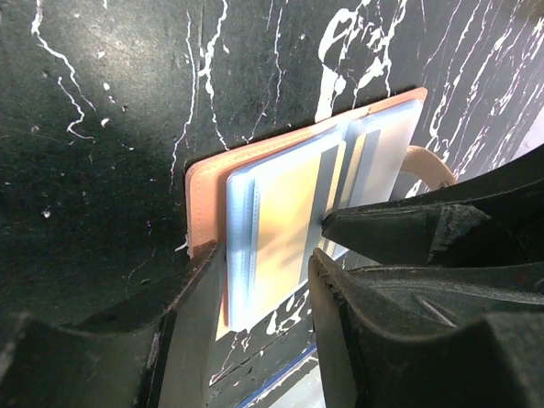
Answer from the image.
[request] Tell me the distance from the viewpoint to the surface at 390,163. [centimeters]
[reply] Around 20.9 cm
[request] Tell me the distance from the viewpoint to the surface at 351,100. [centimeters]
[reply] Around 16.8 cm
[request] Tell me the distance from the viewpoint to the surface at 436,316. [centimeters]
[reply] Around 14.6 cm
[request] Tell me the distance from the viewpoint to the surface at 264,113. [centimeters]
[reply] Around 13.2 cm
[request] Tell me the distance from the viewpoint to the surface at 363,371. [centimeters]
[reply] Around 6.4 cm
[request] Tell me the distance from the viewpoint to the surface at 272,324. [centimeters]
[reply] Around 24.4 cm
